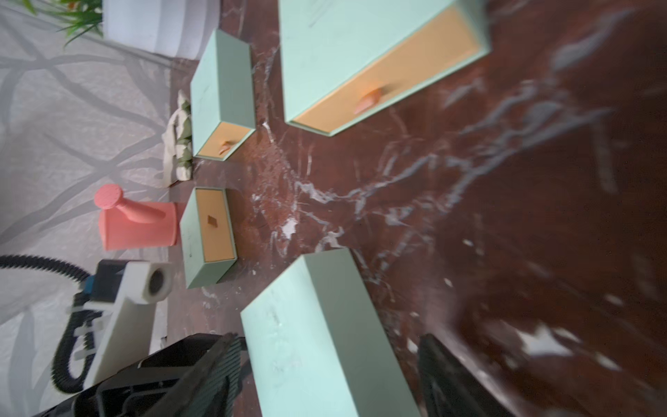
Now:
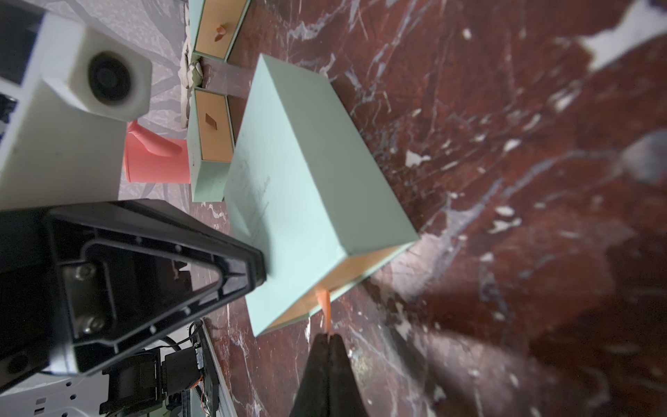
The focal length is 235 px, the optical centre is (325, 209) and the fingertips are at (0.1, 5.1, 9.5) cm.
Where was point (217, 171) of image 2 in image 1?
[218, 267]
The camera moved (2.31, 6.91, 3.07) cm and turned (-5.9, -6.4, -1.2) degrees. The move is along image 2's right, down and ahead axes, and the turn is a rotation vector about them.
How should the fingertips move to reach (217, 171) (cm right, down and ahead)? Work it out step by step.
Same point in image 1: (218, 267)
Lens distortion: small, but non-square pixels can throw off triangulation
Estimated depth ≈ 25.5 cm
Right of the camera ≈ -11.8 cm
Down from the camera ≈ -3.9 cm
Offset = (right, down, depth) - fingertips = (-11.8, -3.9, 25.5) - (0.1, 5.1, 9.5) = (-11.9, -9.0, 16.0) cm
Would closing now pinch that exact spot? no
